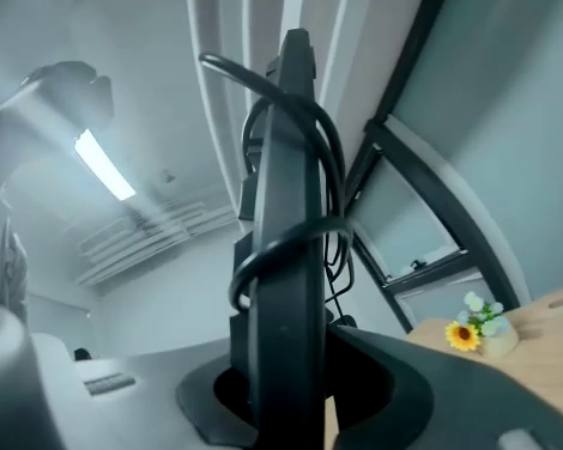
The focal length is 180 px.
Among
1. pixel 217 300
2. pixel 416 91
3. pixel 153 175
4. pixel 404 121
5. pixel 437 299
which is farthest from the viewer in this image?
pixel 217 300

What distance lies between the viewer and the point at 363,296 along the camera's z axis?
1327 millimetres

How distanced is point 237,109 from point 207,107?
0.138 m

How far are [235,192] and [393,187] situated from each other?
3.367 feet

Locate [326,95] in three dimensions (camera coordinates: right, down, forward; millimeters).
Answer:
(202, -644, 769)

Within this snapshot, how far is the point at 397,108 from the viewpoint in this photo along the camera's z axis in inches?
29.70

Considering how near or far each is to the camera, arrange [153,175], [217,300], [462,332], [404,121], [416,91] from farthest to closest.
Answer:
[217,300], [153,175], [404,121], [416,91], [462,332]

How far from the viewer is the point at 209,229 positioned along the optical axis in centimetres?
247.2

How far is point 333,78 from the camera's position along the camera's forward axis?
26.59 inches

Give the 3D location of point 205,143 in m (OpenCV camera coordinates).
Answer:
(-0.854, -0.906, 1.886)

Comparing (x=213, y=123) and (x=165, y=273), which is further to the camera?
(x=165, y=273)

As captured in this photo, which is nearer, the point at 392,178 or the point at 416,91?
the point at 416,91

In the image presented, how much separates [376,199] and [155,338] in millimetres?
2865

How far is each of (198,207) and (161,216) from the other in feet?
1.717

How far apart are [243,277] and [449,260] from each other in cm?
111.5

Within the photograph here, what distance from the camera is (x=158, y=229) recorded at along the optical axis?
220.1cm

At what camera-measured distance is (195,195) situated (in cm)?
239.6

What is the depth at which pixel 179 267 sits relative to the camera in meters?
2.340

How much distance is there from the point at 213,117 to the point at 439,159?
42.32 inches

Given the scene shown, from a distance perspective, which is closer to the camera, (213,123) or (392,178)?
(213,123)

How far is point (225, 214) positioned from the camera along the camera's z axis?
2437mm

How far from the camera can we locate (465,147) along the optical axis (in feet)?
1.695

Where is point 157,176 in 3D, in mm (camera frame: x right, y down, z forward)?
(-1410, -554, 1864)
